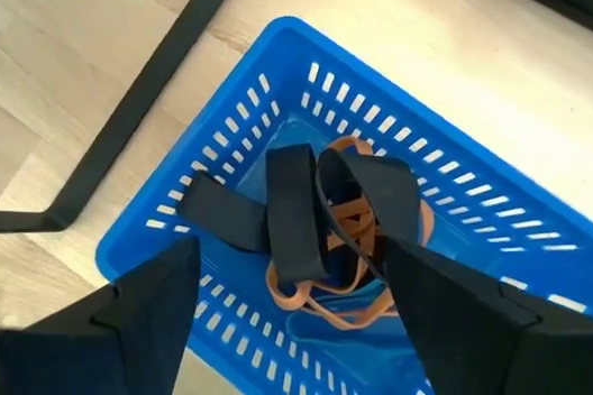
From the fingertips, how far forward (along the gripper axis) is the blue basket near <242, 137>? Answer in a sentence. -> The axial distance from the jaws to the blue basket near <242, 137> is 2.4 inches.
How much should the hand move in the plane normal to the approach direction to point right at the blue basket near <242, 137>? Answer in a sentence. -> Along its own axes, the gripper should go toward the blue basket near <242, 137> by 0.8 inches to the left and 0.9 inches up.
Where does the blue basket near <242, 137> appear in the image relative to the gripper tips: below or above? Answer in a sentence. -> In the image, the blue basket near <242, 137> is above the gripper tips.
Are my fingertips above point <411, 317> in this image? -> Yes.
